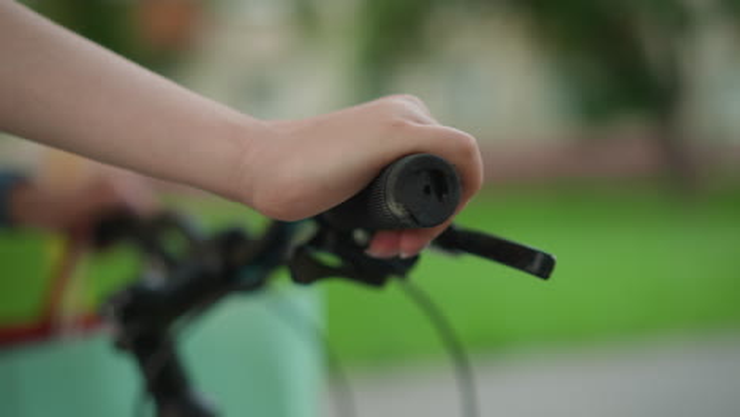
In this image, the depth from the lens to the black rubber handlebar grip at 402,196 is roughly 419 millimetres.
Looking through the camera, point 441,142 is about 430 millimetres away.
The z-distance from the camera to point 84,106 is 448 millimetres.
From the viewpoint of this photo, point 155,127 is 451 millimetres away.
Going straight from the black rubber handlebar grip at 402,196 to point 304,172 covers 45 millimetres.
